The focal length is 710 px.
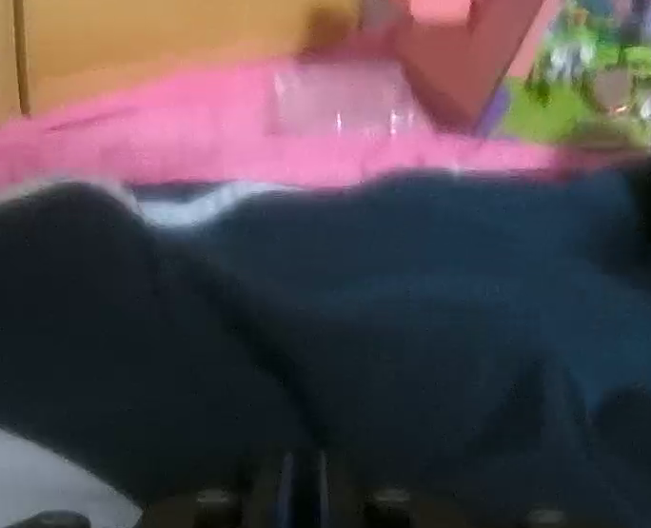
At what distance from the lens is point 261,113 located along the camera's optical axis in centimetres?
35.5

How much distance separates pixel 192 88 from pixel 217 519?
0.997ft

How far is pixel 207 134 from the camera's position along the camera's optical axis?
13.01 inches

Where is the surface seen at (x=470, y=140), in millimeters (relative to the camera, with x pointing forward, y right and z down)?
(349, 72, -62)

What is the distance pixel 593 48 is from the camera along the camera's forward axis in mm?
353

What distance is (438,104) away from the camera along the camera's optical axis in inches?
14.67

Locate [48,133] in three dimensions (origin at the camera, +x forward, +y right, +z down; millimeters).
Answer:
(309, -127, -61)

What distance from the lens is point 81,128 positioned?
0.319 meters

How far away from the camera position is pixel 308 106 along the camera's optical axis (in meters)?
0.367

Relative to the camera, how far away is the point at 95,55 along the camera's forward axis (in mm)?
330

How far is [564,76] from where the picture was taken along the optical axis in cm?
35.3

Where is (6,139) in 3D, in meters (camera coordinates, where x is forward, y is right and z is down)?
(0.298, -0.144, -0.058)

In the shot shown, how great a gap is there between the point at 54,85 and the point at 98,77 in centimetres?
2.5

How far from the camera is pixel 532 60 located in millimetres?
334

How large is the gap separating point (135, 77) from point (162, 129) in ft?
0.150
